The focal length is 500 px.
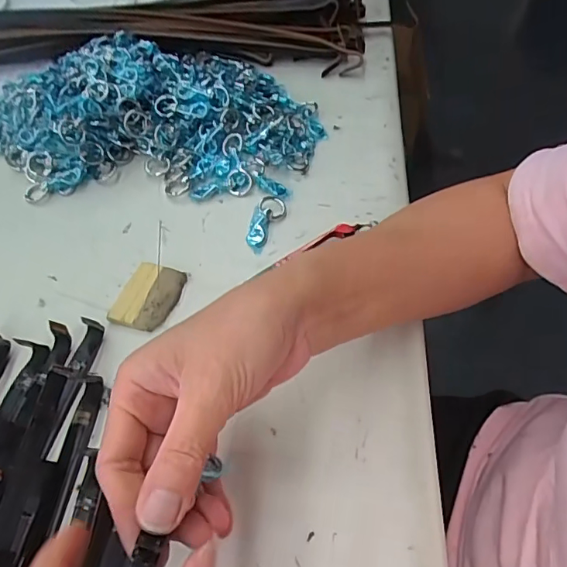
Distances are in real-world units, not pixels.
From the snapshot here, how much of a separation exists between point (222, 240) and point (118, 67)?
0.203 m

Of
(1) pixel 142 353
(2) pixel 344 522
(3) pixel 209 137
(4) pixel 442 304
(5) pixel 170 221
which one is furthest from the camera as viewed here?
(3) pixel 209 137

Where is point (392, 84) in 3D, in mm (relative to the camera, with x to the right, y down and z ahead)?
(112, -205, 521)

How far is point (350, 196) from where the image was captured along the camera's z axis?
42.8 centimetres

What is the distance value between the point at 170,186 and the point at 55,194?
100mm

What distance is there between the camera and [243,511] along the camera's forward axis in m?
0.276

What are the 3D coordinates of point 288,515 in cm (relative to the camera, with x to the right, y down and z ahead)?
(0.3, 12.7, 27.6)

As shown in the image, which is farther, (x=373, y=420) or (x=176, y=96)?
(x=176, y=96)

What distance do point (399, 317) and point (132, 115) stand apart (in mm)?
297

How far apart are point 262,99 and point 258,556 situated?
15.37 inches

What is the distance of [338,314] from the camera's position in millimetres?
280

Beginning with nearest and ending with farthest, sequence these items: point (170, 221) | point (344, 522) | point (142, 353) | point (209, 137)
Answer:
point (142, 353)
point (344, 522)
point (170, 221)
point (209, 137)

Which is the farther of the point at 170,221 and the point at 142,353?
the point at 170,221

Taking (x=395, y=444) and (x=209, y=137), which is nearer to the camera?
(x=395, y=444)

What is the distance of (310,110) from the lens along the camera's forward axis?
0.493 meters

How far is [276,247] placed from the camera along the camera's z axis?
15.62 inches

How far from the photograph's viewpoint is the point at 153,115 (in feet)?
1.527

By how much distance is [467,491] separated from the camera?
0.425 metres

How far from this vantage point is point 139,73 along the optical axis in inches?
18.17

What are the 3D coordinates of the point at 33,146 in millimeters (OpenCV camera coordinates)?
(-220, -121, 444)

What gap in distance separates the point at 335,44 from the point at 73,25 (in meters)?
0.288

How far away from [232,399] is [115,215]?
0.853ft

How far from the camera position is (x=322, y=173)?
1.462 feet
